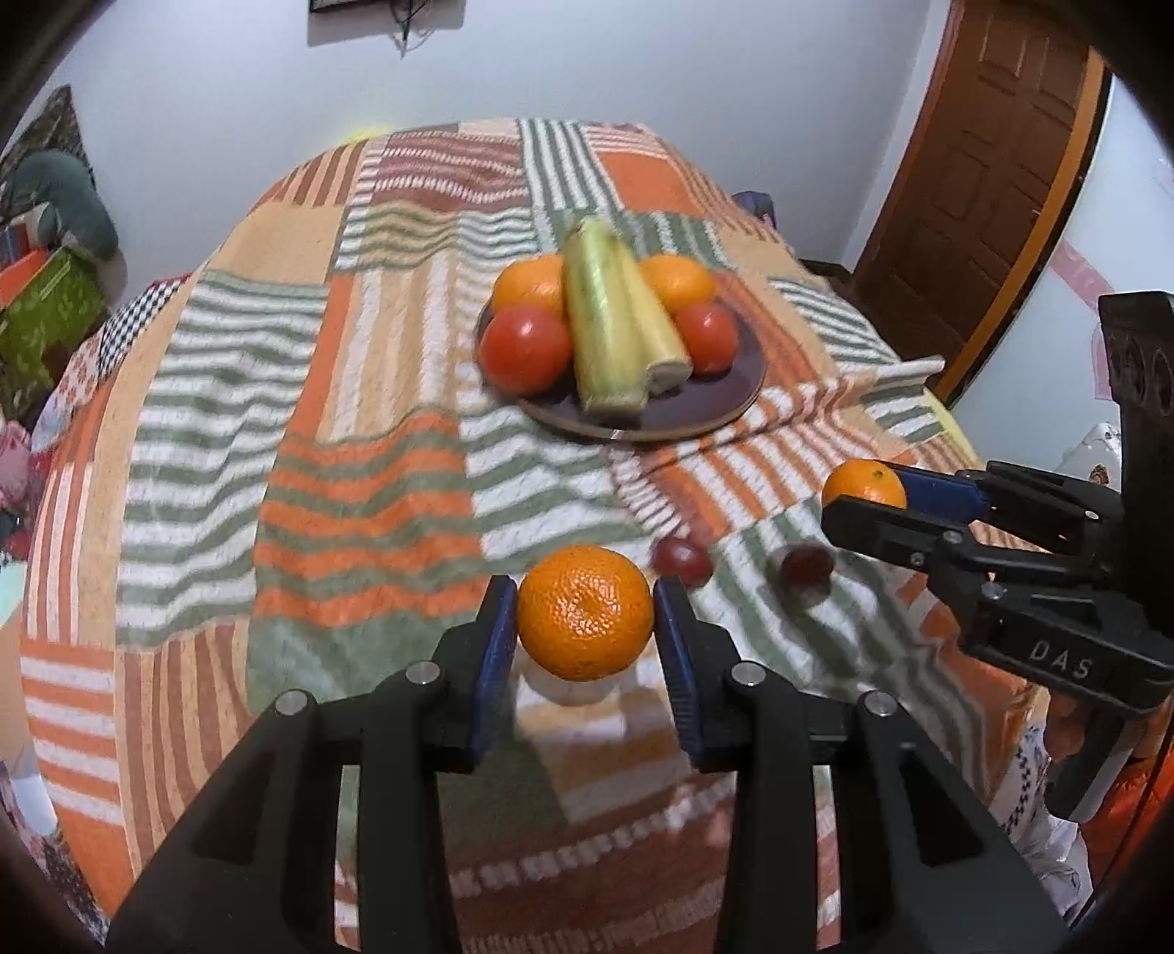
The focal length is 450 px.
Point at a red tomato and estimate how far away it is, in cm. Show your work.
Position in the image: (523, 352)
Opposite edges: (499, 389), (551, 310)
Span in the image = sqrt((551 - 499)^2 + (389 - 310)^2) = 95 px
True span: about 5.2 cm
Distance from the camera = focal length * true span / span in the image = 450 * 5.2 / 95 = 24.6 cm
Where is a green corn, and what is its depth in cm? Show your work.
Position in the image: (609, 346)
Opposite edges: (570, 321), (632, 314)
Span in the image = sqrt((632 - 570)^2 + (321 - 314)^2) = 62 px
True span: about 3.3 cm
Distance from the camera = focal length * true span / span in the image = 450 * 3.3 / 62 = 24.0 cm
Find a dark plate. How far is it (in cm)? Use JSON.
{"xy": [703, 405], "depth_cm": 25.7}
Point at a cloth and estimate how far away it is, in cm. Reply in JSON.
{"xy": [295, 485], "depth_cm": 19.5}
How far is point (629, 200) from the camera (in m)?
0.459
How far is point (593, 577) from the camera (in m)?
0.111
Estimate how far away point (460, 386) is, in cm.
25.7
